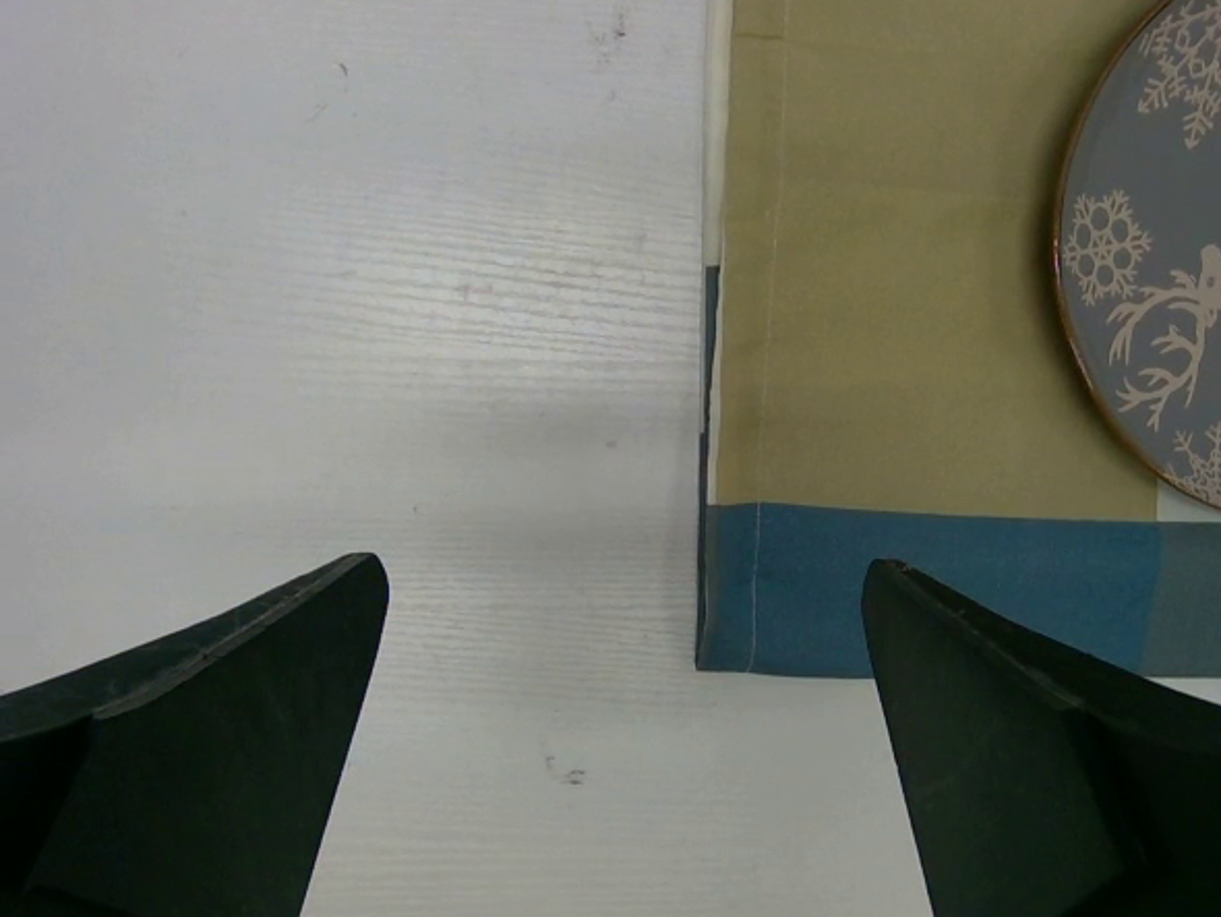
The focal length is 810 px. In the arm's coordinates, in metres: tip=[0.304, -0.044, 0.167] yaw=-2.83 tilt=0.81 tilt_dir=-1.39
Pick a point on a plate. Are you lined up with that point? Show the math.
Plate: at (1188, 218)
Where the gripper would land if lowered vertically: (584, 493)
Offset right in the image ≈ 0.225 m
Offset up in the image ≈ 0.104 m
Image right, in the arm's axes = (cos(yaw), sin(yaw)) = (cos(-2.83), sin(-2.83)) = (-0.952, -0.307)
Image up, in the arm's axes = (-sin(yaw), cos(yaw)) = (0.307, -0.952)
Move = offset right × image right + offset up × image up = 0.225 × (-0.952, -0.307) + 0.104 × (0.307, -0.952) = (-0.182, -0.168) m
New position = tip + move = (0.304, -0.044) + (-0.182, -0.168) = (0.122, -0.212) m
Distance to move = √((-0.182)² + (-0.168)²) = 0.248 m
Lined up (within 0.02 m)? 0.248 ≥ 0.02, so no
